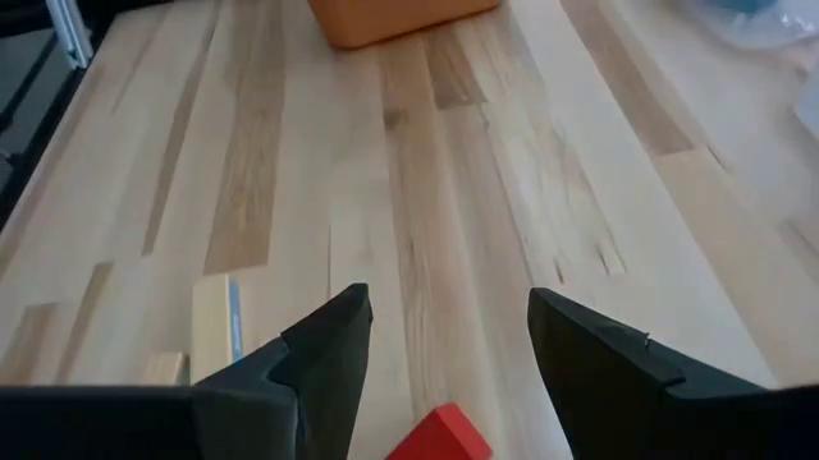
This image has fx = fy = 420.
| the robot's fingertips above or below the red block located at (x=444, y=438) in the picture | above |
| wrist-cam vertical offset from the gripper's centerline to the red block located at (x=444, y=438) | down: 9.4 centimeters |
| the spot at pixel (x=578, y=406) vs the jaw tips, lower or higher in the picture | lower |
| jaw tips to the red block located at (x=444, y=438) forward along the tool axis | 4.6 centimeters |
